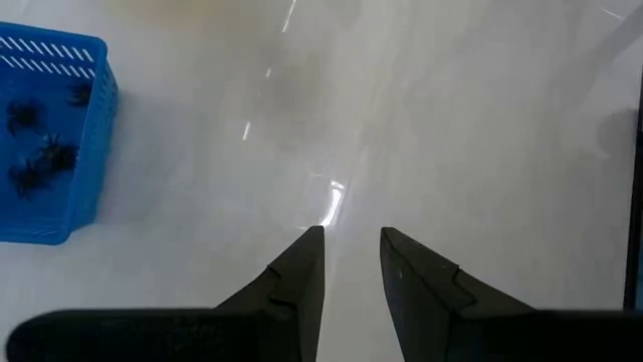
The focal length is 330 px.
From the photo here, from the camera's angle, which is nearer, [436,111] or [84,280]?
[84,280]

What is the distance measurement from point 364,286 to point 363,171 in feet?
0.361

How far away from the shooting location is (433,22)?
1.188 ft

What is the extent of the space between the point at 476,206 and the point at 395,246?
0.946 ft

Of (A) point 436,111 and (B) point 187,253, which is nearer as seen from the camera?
(B) point 187,253

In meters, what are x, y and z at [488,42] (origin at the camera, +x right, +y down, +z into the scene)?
(0.189, -0.163, 0.372)

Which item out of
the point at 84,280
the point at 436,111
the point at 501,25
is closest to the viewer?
the point at 84,280

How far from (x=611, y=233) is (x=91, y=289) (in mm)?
530

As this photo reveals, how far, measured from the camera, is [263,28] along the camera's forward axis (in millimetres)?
325

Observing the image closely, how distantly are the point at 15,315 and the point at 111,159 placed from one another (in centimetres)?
14.1

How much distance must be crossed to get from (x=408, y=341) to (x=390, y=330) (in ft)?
0.819

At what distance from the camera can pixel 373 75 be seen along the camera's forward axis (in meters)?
0.340

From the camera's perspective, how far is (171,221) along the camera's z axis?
0.937 feet

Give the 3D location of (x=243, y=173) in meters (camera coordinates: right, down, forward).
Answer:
(-0.075, -0.010, 0.303)

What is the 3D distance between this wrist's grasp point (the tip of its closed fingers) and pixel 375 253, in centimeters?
21.4

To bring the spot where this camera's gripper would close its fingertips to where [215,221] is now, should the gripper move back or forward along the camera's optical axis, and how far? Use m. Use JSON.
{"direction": "forward", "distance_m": 0.183}

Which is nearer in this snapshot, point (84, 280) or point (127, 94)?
point (84, 280)

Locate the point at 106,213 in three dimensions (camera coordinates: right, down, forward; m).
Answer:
(-0.187, 0.025, 0.277)

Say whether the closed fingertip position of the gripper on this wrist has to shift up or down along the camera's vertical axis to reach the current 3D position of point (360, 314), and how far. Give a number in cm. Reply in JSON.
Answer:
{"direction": "down", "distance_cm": 10.2}

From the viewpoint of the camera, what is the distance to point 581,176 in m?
0.370

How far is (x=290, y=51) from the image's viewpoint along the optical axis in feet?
1.073

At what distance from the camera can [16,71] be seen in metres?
0.272

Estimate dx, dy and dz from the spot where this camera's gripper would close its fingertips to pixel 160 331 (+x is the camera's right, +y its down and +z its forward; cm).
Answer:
(-2.8, -0.3, -7.4)

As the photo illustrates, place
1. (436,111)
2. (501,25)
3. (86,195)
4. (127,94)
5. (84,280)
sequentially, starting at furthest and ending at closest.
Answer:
(501,25), (436,111), (127,94), (84,280), (86,195)

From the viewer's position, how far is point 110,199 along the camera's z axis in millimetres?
279

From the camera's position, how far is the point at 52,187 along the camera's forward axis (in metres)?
0.269

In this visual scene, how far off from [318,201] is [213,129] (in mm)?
120
